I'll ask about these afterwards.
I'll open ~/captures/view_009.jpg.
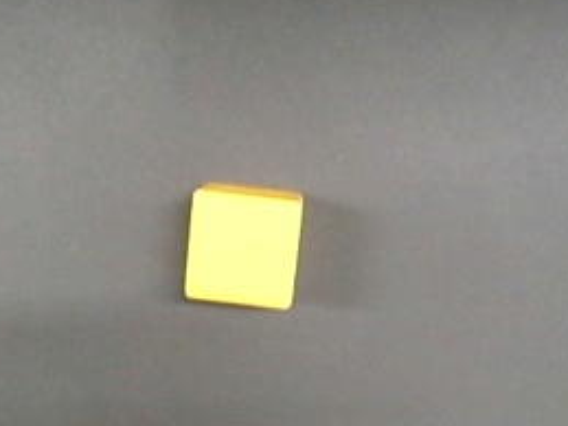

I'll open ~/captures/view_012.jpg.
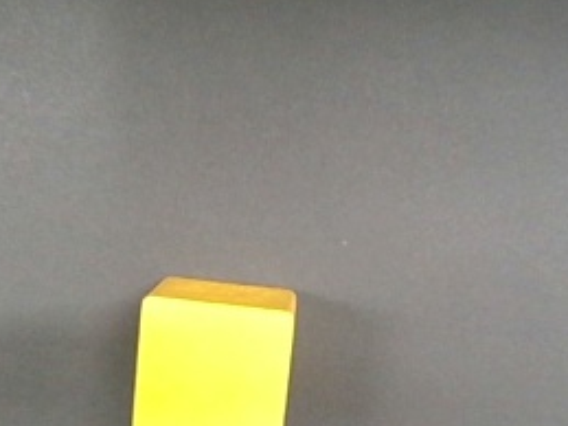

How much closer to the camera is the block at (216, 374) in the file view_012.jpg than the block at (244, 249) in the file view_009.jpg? 117 mm
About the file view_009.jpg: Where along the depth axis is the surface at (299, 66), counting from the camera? 430 mm
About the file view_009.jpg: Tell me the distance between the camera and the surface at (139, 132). 434 mm
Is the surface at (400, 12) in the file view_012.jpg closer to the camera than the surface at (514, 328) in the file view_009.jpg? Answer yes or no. Yes
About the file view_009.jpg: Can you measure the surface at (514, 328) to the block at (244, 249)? 155 mm
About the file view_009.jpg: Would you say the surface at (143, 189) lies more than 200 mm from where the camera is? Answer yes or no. Yes
